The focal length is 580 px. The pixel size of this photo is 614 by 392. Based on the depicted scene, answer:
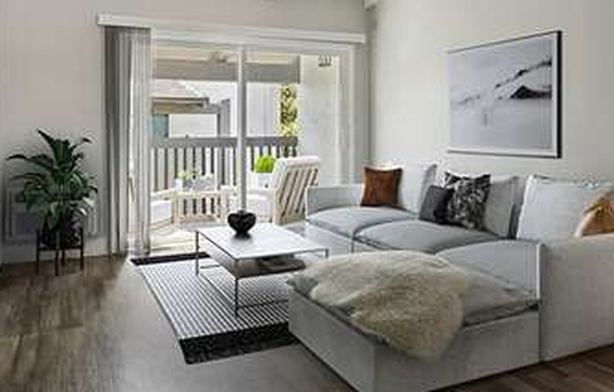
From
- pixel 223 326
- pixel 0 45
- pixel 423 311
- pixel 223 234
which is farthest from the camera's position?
pixel 0 45

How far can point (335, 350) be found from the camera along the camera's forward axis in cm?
275

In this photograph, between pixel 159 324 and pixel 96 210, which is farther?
pixel 96 210

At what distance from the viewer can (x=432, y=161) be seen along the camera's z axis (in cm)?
544

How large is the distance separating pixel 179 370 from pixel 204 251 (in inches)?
91.5

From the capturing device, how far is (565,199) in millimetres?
3442

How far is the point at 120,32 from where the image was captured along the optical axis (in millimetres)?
5405

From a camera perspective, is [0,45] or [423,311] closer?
[423,311]

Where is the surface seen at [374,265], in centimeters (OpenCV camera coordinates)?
(34, 34, 289)

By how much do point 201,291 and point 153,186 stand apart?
190cm

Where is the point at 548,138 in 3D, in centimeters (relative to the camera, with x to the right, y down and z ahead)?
(177, -42, 406)

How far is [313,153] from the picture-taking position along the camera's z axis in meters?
6.42

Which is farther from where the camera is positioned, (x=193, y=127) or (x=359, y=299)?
(x=193, y=127)

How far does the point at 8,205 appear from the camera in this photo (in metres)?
5.24

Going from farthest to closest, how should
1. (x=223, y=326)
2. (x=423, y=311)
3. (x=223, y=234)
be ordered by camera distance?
(x=223, y=234), (x=223, y=326), (x=423, y=311)

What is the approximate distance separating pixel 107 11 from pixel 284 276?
298cm

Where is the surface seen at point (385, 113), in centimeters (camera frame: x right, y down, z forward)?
(87, -91, 623)

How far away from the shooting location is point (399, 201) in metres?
5.13

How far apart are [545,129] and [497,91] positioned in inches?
23.0

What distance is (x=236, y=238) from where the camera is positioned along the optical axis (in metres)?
4.16

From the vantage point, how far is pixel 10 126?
5166 mm

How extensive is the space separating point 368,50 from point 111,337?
428 cm

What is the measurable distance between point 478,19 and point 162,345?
3.48 meters
